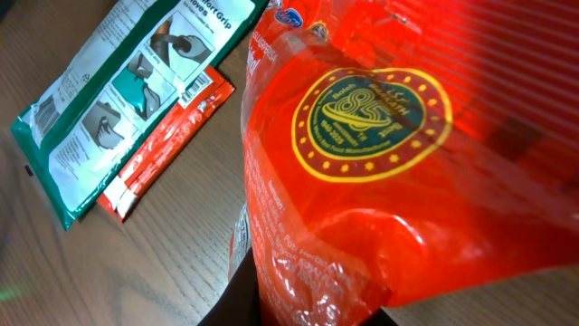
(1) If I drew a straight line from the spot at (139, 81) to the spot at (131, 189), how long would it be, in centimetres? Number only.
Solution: 9.2
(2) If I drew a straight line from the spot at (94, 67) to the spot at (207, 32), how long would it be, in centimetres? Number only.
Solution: 11.7
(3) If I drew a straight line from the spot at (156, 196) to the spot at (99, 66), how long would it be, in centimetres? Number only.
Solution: 13.2
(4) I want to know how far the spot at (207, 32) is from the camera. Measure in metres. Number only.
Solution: 0.239
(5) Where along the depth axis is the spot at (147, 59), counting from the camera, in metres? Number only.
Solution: 0.246
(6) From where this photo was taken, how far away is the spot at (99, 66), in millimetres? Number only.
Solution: 266
